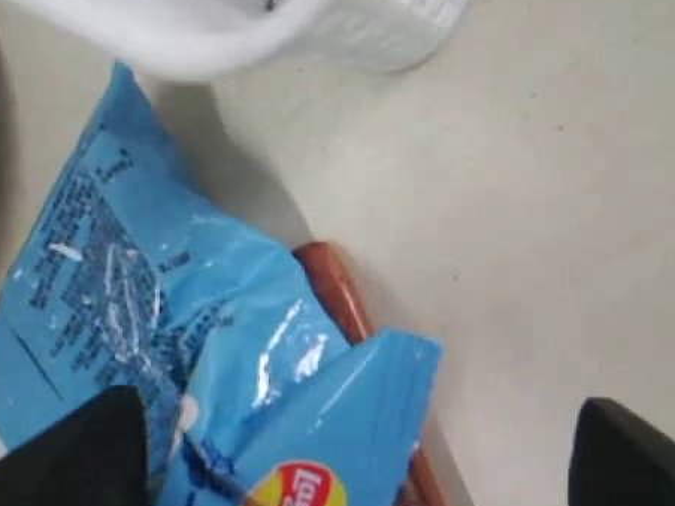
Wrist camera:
- Depth-wise, which is further back, the surface at (312, 242) or the surface at (299, 406)?
- the surface at (312, 242)
- Checking: how far is the surface at (444, 397) from my camera right now?
- approximately 6 in
- How far away from the viewer does the surface at (214, 236) sit?
- approximately 6 in
- Tell me how far it is between the surface at (444, 397) and the surface at (299, 406).
- approximately 2 in
- I need to know which of the surface at (314, 157) and the surface at (317, 354) is farther from the camera.
- the surface at (314, 157)
- I'd like the distance from the camera to the surface at (106, 315).
- approximately 6 in
- How much is the distance from the surface at (214, 236) to the surface at (312, 242)?
- approximately 1 in
